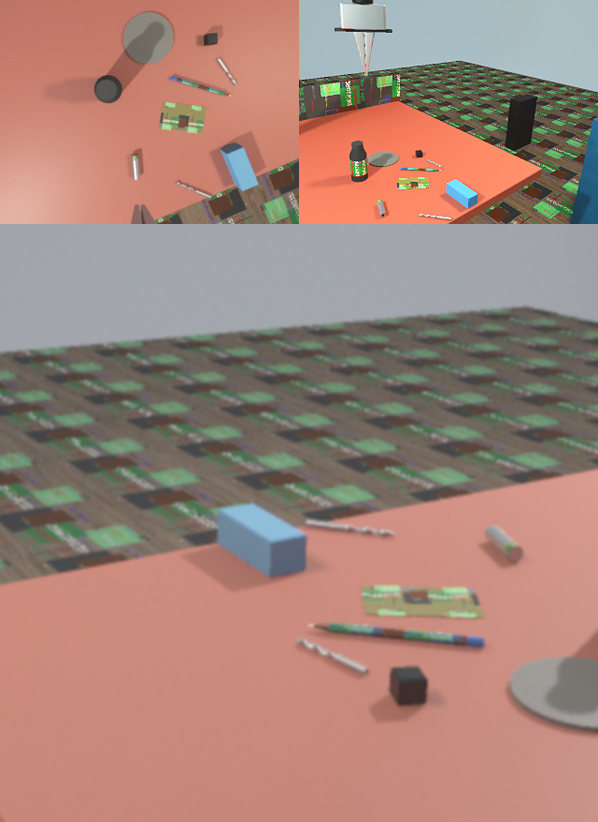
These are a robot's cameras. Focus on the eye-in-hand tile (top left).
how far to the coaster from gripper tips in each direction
Head 0.040 m to the right, 0.144 m up and 0.303 m forward.
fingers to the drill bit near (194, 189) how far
Close to 0.362 m.
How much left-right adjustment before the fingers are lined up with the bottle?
Maybe 0.029 m to the left.
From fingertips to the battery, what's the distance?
0.305 m.
